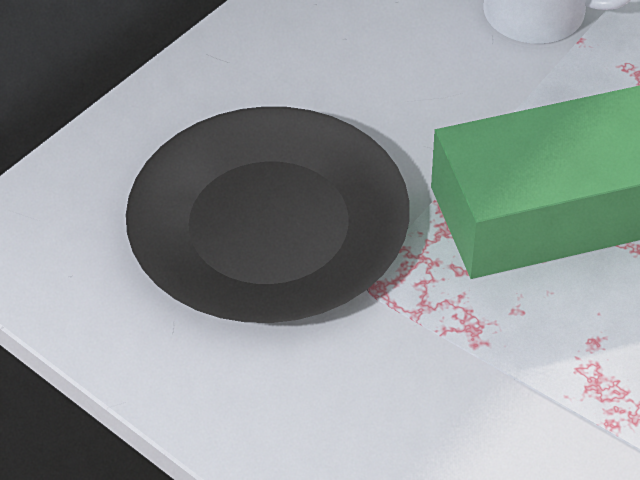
the plate, width
A. 347 mm
B. 628 mm
C. 192 mm
D. 106 mm
C.
